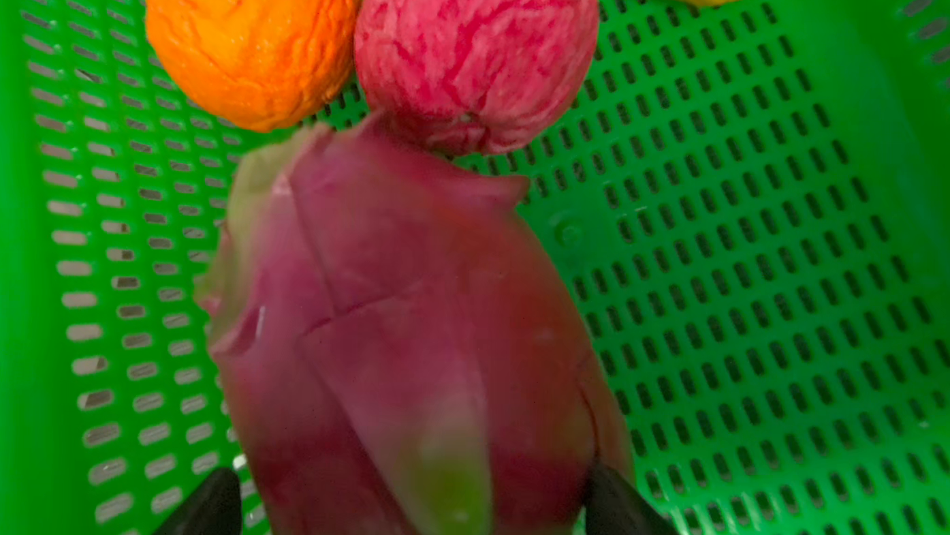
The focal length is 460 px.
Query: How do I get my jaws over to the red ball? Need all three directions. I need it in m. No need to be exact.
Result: 0.01 to the right; 0.08 up; 0.06 forward
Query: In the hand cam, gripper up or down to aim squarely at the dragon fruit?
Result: up
